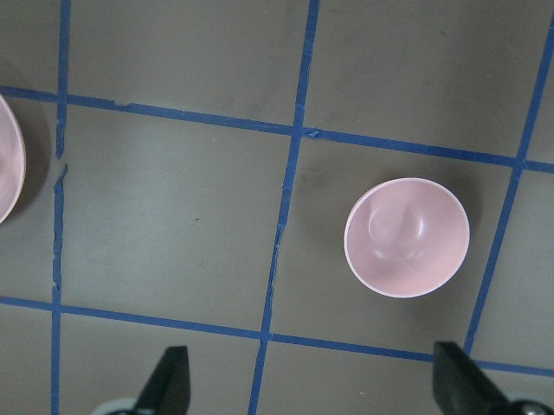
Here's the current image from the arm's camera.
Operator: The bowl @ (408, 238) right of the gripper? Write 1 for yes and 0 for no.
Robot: 1
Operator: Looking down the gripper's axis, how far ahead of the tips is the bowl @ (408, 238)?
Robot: 11.0 inches
